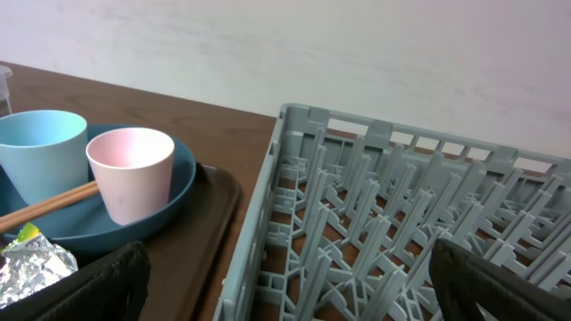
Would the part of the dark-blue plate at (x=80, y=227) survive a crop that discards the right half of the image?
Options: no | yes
yes
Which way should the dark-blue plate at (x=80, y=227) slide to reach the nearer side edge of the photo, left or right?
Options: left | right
left
